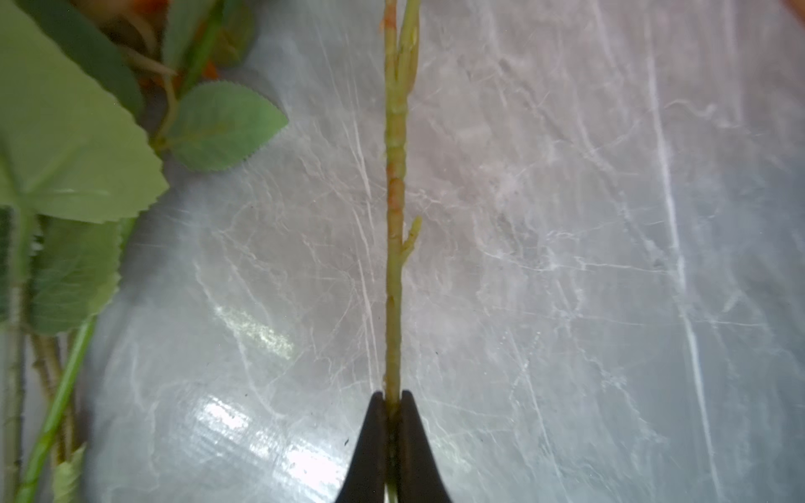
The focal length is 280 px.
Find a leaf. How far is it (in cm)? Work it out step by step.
Position in the image: (227, 119)
Edges: (178, 159), (255, 92)
Size in pixels = sqrt((255 - 178)^2 + (159 - 92)^2) = 102 px
Actual size: about 4.3 cm
Depth = focal length * actual size / size in pixels = 280 * 4.3 / 102 = 11.8 cm
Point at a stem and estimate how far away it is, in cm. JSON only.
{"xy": [76, 353], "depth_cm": 11.2}
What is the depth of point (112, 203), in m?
0.10
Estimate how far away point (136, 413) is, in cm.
13.2
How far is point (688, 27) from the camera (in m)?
0.19
